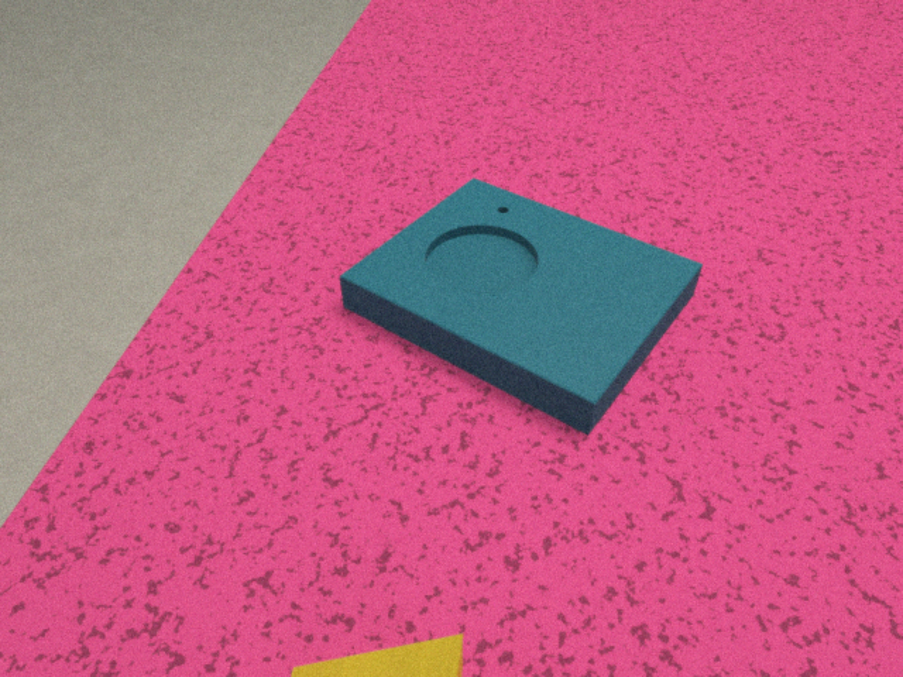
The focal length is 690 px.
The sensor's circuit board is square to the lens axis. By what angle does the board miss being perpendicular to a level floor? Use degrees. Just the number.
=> 44
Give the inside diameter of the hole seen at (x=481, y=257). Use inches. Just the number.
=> 2
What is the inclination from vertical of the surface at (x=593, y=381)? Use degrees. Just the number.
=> 90
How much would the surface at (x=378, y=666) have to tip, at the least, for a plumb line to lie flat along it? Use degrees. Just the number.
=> 51
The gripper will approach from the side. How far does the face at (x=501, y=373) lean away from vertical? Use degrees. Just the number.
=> 0
